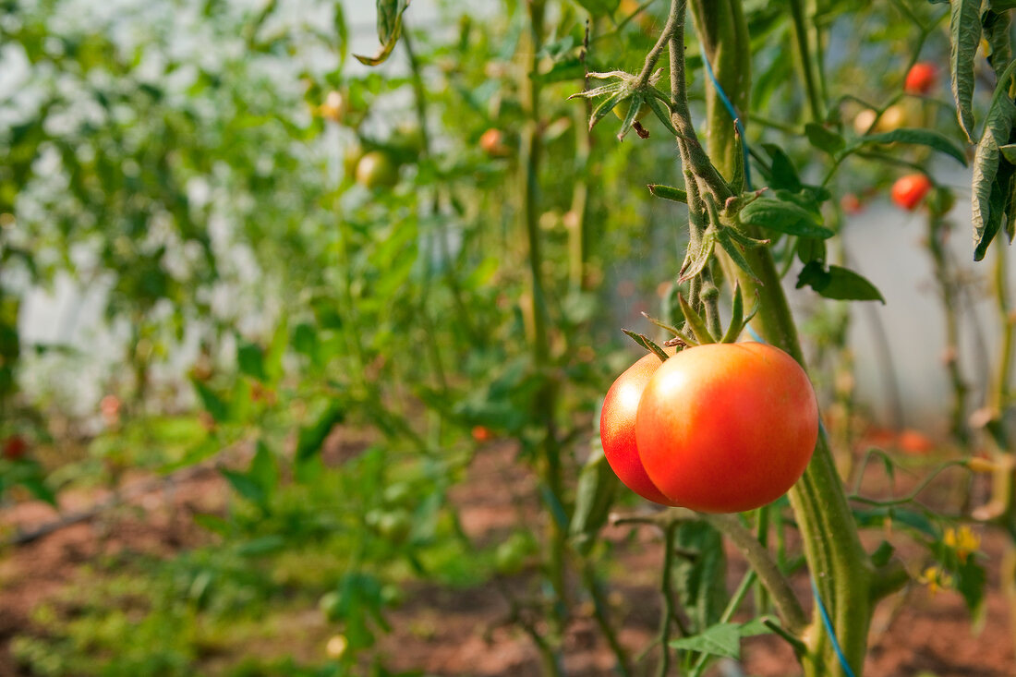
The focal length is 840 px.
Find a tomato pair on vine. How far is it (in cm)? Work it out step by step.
Location: (711, 426)
Endpoints: (601, 436), (816, 417)
Apparent size = sqrt((816 - 601)**2 + (436 - 417)**2) = 216 px
Physical size ~ 7.9 cm
Depth = focal length * physical size / apparent size = 840 * 7.9 / 216 = 30.7 cm
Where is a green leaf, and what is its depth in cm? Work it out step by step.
Location: (916, 140)
Endpoints: (852, 143), (962, 149)
Apparent size = sqrt((962 - 852)**2 + (149 - 143)**2) = 110 px
Physical size ~ 5.5 cm
Depth = focal length * physical size / apparent size = 840 * 5.5 / 110 = 42.0 cm
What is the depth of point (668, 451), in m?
0.308
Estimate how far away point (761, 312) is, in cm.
40.3
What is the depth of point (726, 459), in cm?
30.4
